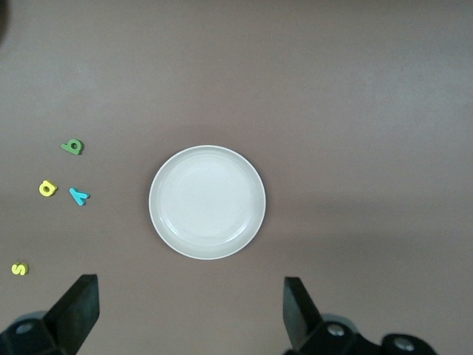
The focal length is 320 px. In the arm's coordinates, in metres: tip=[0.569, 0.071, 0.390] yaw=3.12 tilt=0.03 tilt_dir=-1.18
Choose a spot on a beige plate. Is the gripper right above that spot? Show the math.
Beige plate: pixel (206, 203)
Spot straight below the gripper: (209, 183)
Gap right in the image ≈ -0.005 m
Gap up in the image ≈ -0.034 m
Image right, in the arm's axes = (cos(yaw), sin(yaw)) = (cos(3.12), sin(3.12)) = (-1.000, 0.022)
Image up, in the arm's axes = (-sin(yaw), cos(yaw)) = (-0.022, -1.000)
Move = gap right × image right + gap up × image up = -0.005 × (-1.000, 0.022) + (-0.034) × (-0.022, -1.000) = (0.006, 0.034) m
Target = tip + move = (0.569, 0.071) + (0.006, 0.034) = (0.575, 0.105) m
Length of the move = √(0.006² + 0.034²) = 0.035 m
Lined up (within 0.02 m)? 0.035 ≥ 0.02, so no
